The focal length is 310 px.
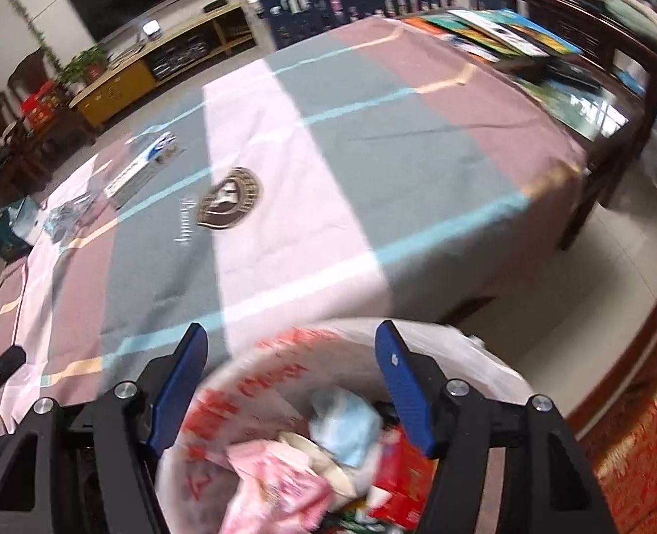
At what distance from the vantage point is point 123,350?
0.239 m

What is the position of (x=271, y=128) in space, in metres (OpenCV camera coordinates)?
(-0.070, -0.174, 0.361)

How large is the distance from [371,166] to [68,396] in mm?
403

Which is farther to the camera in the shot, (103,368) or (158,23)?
(158,23)

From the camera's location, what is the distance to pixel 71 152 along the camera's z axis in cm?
186.7

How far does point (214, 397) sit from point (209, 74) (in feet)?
7.322

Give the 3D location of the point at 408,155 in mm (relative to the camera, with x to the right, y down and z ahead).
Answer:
(81, -109, 290)

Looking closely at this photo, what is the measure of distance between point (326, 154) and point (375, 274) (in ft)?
0.498

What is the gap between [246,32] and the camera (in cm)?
175.1

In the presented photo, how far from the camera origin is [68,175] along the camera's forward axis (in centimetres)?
164.4

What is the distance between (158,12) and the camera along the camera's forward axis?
1.533 metres

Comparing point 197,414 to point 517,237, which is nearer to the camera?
point 197,414

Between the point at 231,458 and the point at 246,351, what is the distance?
4.21 inches

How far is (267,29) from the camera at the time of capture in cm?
115.1

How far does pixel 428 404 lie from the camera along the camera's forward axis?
73 millimetres

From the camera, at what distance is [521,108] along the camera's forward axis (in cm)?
28.2

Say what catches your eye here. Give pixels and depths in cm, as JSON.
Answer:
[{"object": "red carton", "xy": [404, 481], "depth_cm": 20.7}, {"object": "lined trash bin", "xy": [491, 365], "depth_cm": 17.2}, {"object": "pink plastic bag", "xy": [268, 501], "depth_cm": 19.1}, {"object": "pale blue mask", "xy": [348, 425], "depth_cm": 25.0}, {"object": "white paper cup", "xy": [318, 456], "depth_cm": 23.2}, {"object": "round brown crest emblem", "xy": [230, 198], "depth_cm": 30.5}]

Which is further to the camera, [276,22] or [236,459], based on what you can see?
[276,22]
